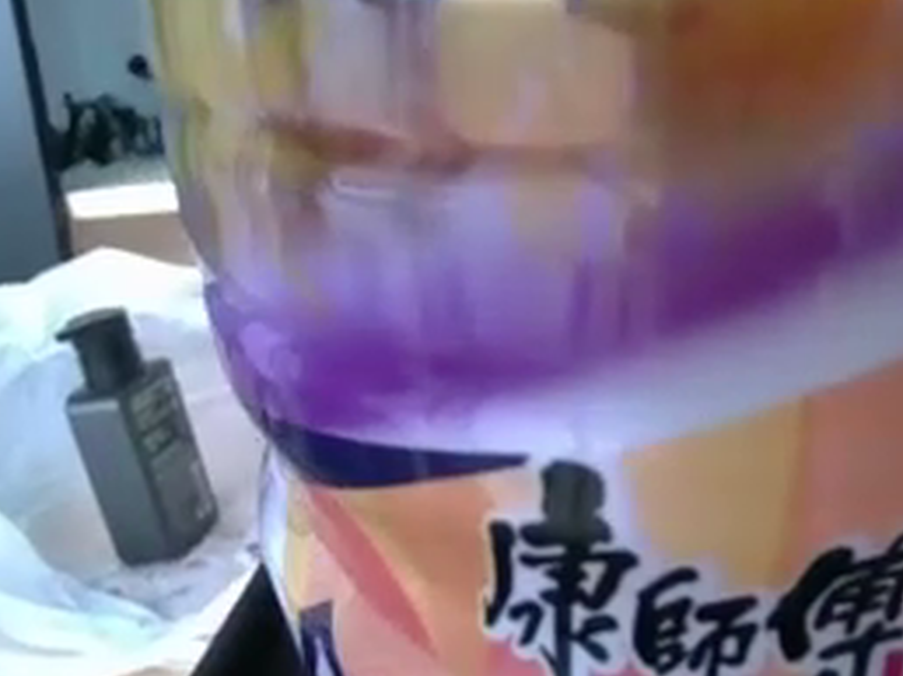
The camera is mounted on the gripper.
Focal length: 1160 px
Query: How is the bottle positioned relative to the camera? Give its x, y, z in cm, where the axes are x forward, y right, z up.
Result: (60.8, -22.6, 5.6)
